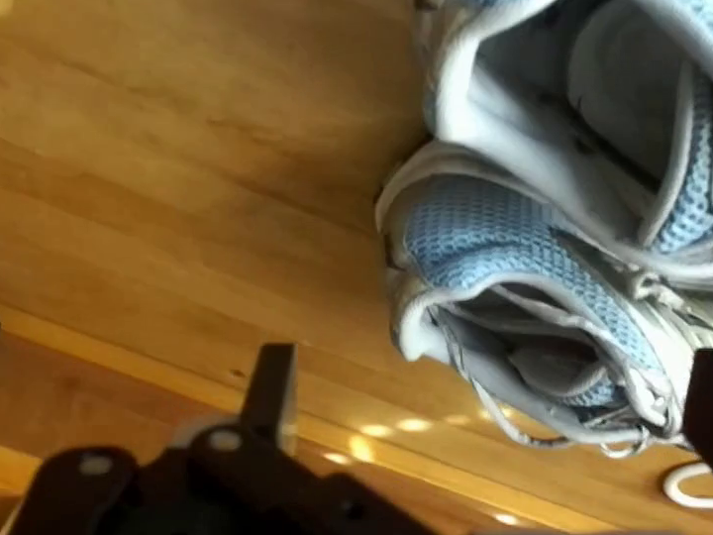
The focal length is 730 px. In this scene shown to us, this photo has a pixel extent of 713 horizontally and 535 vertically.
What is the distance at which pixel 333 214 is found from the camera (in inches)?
14.83

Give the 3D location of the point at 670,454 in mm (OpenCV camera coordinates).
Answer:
(196, 117, 451)

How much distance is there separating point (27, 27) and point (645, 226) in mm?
283

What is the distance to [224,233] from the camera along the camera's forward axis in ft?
1.304

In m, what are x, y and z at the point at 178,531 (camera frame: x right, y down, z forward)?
(-0.028, 0.041, 0.112)

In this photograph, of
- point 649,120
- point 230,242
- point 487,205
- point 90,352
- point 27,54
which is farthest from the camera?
point 90,352

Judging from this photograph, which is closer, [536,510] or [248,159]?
[248,159]

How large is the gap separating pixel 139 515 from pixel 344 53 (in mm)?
251

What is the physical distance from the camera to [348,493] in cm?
9.3

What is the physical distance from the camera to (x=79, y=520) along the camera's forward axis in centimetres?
9.4

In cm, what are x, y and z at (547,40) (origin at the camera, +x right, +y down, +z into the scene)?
(6.7, -8.0, 25.8)

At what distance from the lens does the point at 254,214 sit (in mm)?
386

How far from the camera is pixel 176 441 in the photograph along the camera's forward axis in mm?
487

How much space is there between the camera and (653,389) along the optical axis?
0.269m

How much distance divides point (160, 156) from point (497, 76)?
189 mm

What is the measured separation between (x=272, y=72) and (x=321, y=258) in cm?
10.7

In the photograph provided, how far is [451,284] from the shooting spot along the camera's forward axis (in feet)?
0.848

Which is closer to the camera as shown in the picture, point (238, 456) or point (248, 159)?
point (238, 456)

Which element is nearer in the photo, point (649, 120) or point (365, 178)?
point (649, 120)

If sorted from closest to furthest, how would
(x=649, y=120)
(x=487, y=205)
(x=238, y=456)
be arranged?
(x=238, y=456)
(x=649, y=120)
(x=487, y=205)

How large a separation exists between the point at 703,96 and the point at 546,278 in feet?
0.280

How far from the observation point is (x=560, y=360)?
30.4 cm

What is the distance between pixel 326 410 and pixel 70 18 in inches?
11.01
